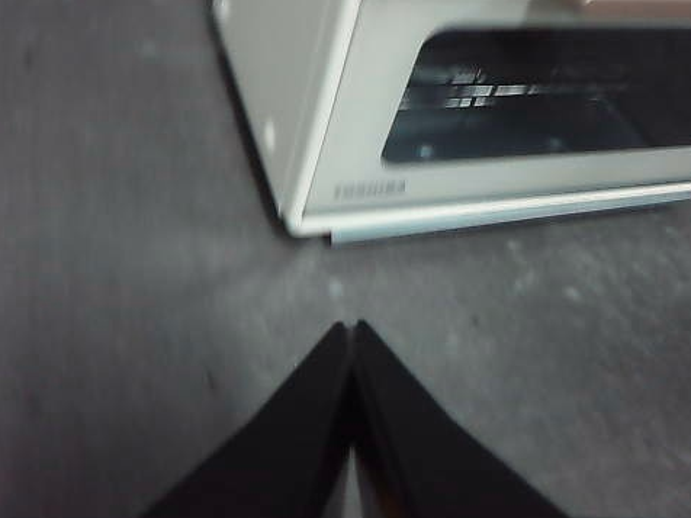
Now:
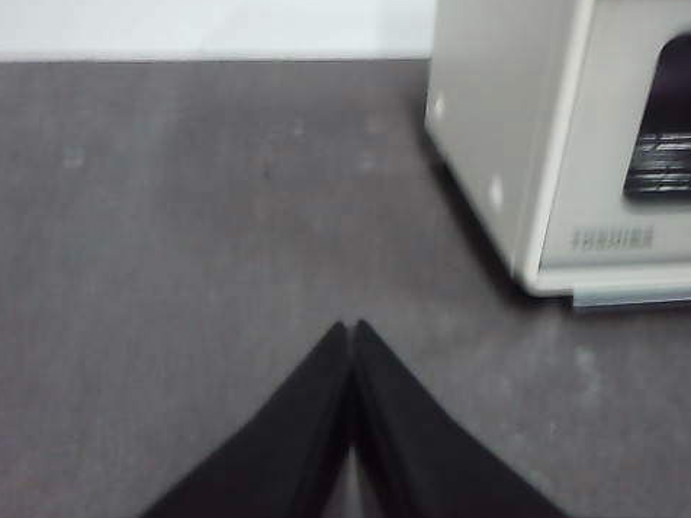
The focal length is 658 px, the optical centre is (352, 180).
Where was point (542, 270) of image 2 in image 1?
[305, 217]
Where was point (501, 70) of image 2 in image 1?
[278, 15]
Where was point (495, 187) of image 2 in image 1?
[269, 132]
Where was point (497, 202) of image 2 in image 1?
[270, 146]
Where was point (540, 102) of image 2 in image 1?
[308, 76]
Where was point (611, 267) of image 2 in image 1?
[367, 211]
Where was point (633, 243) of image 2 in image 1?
[388, 191]
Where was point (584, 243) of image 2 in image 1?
[344, 193]
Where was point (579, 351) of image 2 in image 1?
[331, 284]
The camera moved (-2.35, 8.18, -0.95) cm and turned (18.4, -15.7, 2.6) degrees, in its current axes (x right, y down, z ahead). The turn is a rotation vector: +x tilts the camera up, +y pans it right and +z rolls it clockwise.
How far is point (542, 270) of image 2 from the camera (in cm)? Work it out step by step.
Match in image 1: (305, 217)
Lens distortion: small
With the camera's turn undone = (305, 217) rotated by (-18.4, 15.7, -2.6) degrees = (499, 443)
Shift in y = 443 - 270 = 173 px
Pixels from centre = 443 - 180 = 263 px
Depth = (focal length * move down - pixels from centre * move ahead) / shift = (658 * 8.18 - 263 * (-0.95)) / 173 = (5382.44 - (-249.85)) / 173 = 5632.29 / 173 = 32.6 cm
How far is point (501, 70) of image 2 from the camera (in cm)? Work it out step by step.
Match in image 1: (278, 15)
Lens distortion: small
With the camera's turn undone = (278, 15) rotated by (-18.4, 15.7, -2.6) degrees = (458, 230)
Shift in y = 230 - 70 = 160 px
Pixels from centre = 230 - 180 = 50 px
Depth = (focal length * move down - pixels from centre * move ahead) / shift = (658 * 8.18 - 50 * (-0.95)) / 160 = (5382.44 - (-47.5)) / 160 = 5429.94 / 160 = 33.9 cm
